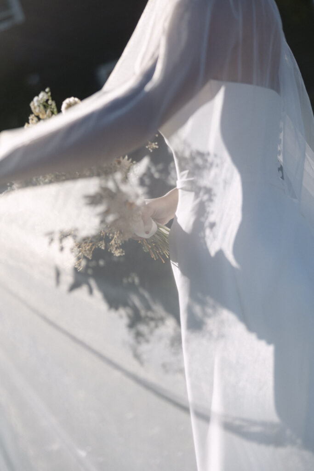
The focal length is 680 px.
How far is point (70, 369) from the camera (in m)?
1.35
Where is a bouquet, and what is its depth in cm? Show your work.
Location: (108, 197)
Edge pixels: (36, 96), (162, 261)
Span in pixels = √((162 - 36)² + (261 - 96)²) = 208 px
Physical span ≈ 40.0 cm
Depth = focal length · physical span / span in pixels = 680 · 40.0 / 208 = 130.8 cm
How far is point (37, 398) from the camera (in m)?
1.36
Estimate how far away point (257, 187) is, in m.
1.29
